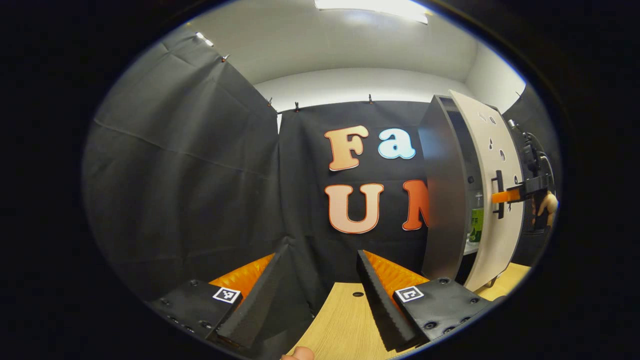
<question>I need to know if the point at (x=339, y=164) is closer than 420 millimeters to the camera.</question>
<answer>no</answer>
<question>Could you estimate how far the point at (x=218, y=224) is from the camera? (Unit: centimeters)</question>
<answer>50.3</answer>
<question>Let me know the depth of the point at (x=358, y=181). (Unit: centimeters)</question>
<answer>90.2</answer>
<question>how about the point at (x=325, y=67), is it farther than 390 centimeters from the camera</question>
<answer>no</answer>
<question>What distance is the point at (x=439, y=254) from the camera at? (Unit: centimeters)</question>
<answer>42.1</answer>
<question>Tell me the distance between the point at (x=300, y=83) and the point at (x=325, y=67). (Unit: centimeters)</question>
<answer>50.8</answer>
